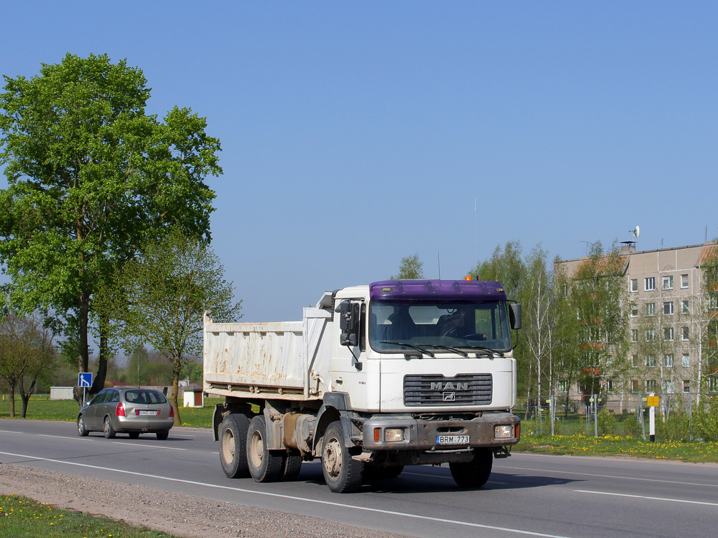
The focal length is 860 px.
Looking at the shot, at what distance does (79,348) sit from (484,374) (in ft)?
128

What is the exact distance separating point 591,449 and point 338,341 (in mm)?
12773

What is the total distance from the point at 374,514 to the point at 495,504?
1750mm

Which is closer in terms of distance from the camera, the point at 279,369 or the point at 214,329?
the point at 279,369

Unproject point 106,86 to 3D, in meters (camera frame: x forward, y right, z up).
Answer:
(43.86, -12.91, 9.35)

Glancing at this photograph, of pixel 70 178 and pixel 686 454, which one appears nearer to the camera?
pixel 686 454

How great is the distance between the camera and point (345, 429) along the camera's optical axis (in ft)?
38.3

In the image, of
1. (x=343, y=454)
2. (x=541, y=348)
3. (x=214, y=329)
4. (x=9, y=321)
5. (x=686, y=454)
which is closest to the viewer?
(x=343, y=454)

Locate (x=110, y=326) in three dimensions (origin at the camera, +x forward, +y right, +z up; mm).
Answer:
(41418, -12001, -2782)

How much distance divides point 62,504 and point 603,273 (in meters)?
59.8

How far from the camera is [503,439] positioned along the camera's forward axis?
11735 millimetres

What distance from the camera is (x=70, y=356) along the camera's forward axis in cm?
4696

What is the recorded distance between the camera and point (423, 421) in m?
11.4

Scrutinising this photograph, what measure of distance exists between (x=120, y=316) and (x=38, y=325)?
13.3m

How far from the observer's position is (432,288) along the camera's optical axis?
39.3 feet

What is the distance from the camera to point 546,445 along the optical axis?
24606mm

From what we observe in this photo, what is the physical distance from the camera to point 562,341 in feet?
204

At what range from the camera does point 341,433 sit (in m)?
11.8

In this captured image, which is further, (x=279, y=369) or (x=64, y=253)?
(x=64, y=253)

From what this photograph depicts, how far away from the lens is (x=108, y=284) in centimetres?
4251

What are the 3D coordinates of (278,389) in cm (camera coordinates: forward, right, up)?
(1367, -128, -193)

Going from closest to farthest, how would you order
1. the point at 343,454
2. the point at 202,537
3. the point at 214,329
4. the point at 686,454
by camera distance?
the point at 202,537 < the point at 343,454 < the point at 214,329 < the point at 686,454

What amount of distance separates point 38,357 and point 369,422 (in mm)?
42931
